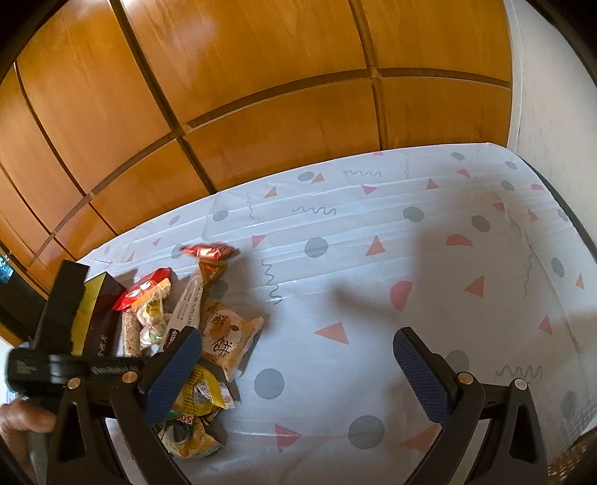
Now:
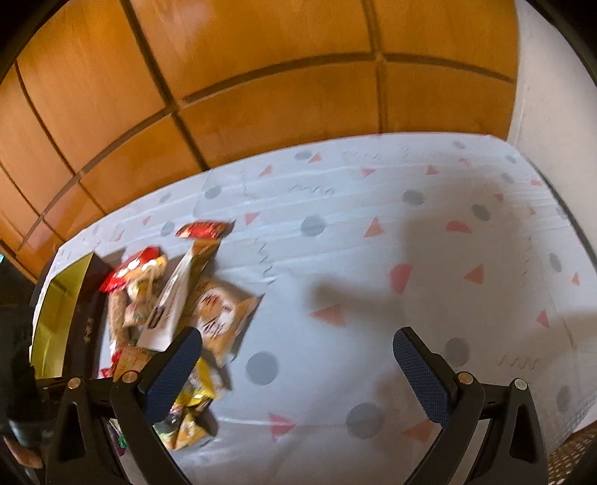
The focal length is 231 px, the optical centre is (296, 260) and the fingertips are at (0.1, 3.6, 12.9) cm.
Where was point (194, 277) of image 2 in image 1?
[204, 299]
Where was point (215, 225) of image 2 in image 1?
[223, 247]
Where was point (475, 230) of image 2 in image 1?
[475, 242]
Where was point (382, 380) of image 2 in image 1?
[383, 393]
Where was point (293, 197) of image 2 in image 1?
[297, 219]
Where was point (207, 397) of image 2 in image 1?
[216, 407]
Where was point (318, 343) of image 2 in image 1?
[322, 360]
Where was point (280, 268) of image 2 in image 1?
[285, 288]
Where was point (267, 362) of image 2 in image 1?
[274, 379]
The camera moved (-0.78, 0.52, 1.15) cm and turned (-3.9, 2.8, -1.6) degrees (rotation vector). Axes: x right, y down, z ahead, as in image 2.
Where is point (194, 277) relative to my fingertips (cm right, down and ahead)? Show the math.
Match in image 1: (204, 299)
Lens distortion: small
With the camera's turn undone = (204, 299) rotated by (3.9, -2.8, 1.6) degrees = (191, 281)
Disparity in y = 281 - 277 = 4 px, too small to triangulate
Depth by eye ≈ 24.9 cm
Right of the camera ≈ -11.8 cm
Down from the camera ≈ 2.0 cm
Offset = (right, down, depth) - fingertips = (-11.8, 2.0, 24.9) - (0.1, 3.6, 12.9) = (-11.9, -1.6, 12.0) cm
Between the fingers? no
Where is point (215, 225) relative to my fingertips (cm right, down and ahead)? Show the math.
Match in image 1: (223, 247)
Lens distortion: small
With the camera's turn undone = (223, 247) rotated by (3.9, -2.8, 1.6) degrees = (210, 229)
Disparity in x = 210 - 215 = -5 px, too small to triangulate
Depth by eye ≈ 29.7 cm
Right of the camera ≈ -11.0 cm
Down from the camera ≈ -4.7 cm
Offset = (right, down, depth) - fingertips = (-11.0, -4.7, 29.7) - (0.1, 3.6, 12.9) = (-11.1, -8.3, 16.8) cm
Between the fingers? no
